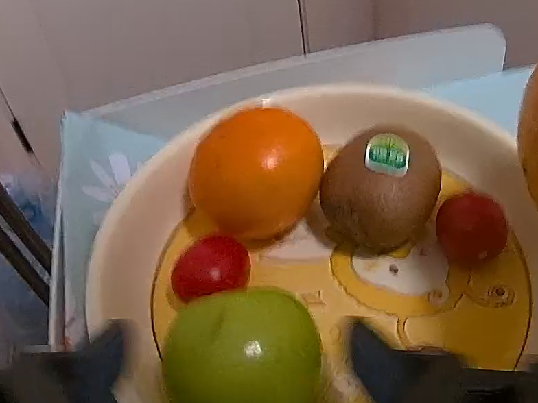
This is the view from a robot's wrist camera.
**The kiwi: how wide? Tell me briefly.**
0.047m or so.

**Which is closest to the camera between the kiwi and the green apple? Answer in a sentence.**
I'd say the green apple.

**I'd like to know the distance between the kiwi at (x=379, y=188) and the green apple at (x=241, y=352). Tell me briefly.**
0.096m or so.

